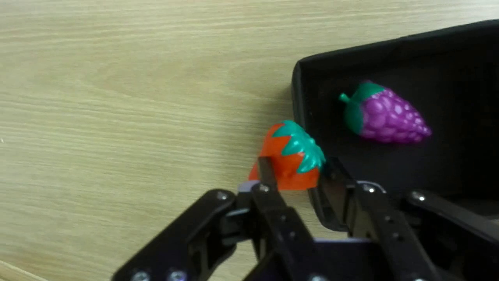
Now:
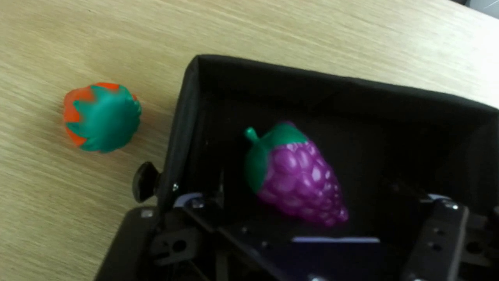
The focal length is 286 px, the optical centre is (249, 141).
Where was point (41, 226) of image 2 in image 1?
hidden
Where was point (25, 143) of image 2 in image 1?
[212, 150]
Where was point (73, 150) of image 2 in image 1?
[241, 146]
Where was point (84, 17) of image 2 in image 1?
[218, 58]
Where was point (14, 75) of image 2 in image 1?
[190, 110]
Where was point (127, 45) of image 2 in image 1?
[251, 66]
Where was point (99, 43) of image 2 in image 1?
[233, 71]
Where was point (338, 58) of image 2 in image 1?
[408, 16]
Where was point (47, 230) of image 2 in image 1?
hidden
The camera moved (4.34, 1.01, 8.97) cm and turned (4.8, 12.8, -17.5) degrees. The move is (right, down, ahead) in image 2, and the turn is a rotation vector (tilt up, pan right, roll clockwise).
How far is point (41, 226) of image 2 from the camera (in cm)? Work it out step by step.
In image 1: hidden, so can't triangulate
Depth ≈ 19.0 cm
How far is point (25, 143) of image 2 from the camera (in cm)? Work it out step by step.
In image 1: (212, 150)
Lens distortion: small
Without the rotation = (212, 150) rotated by (-4.8, -12.8, 17.5) degrees = (140, 153)
Disparity in x = 140 - 25 = 115 px
Pixels from centre = 140 - 249 = -109 px
Depth = (focal length × move right - pixels from centre × move ahead) / disparity = (286 × 4.34 - (-109) × 8.97) / 115 = (1241.24 - (-977.73)) / 115 = 2218.97 / 115 = 19.3 cm
